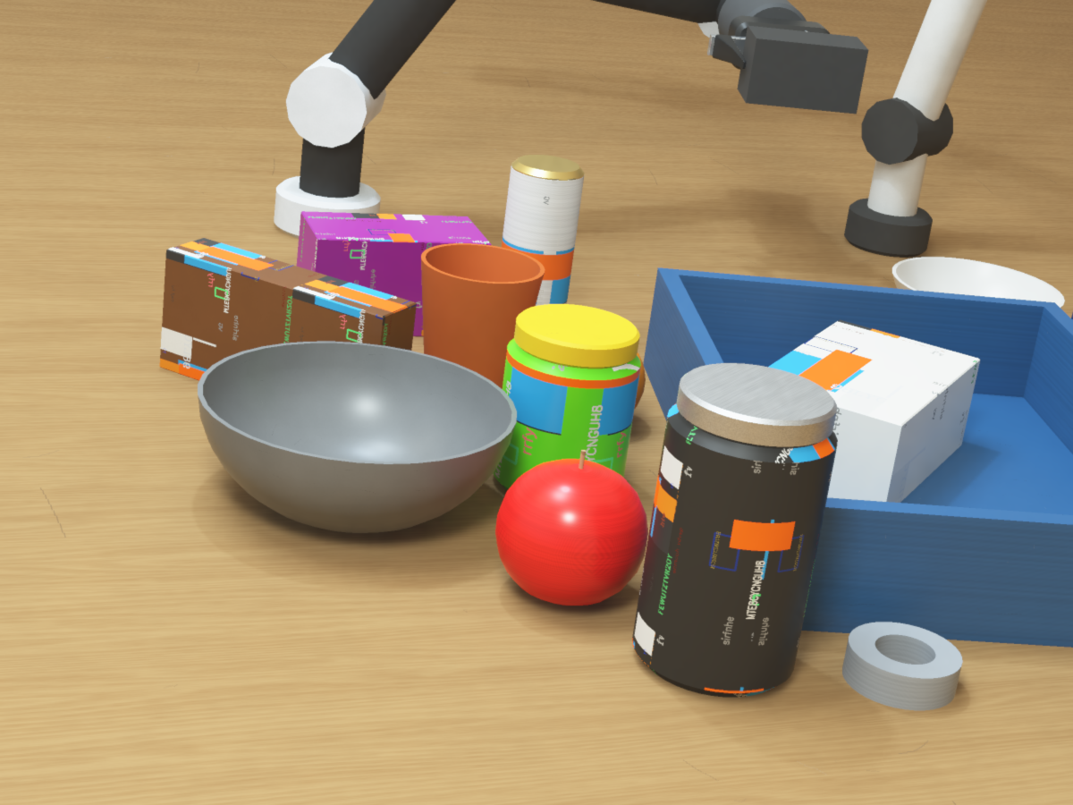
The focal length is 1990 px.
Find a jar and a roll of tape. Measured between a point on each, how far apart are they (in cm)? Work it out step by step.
Jar: at (570, 388), depth ≈ 116.7 cm
Roll of tape: at (901, 665), depth ≈ 102.6 cm
Offset in the image plane ≈ 22.2 cm
Depth offset = 116.7 − 102.6 = 14.1 cm
Straight-line distance = √(offset in the image plane² + depth offset²) = √(22.2² + 14.1²) = 26.3 cm
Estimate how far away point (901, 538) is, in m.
1.076
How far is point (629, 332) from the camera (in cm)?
119.3
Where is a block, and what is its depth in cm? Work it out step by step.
Pixel: (802, 70)
Edges: (746, 64), (862, 76)
Size in pixels = √((862 − 746)² + (76 − 64)²) = 117 px
True size ≈ 9.3 cm
Distance from the camera = focal length × true size / size in pixels = 1990 × 9.3 / 117 = 158.2 cm
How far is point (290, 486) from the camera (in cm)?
107.9
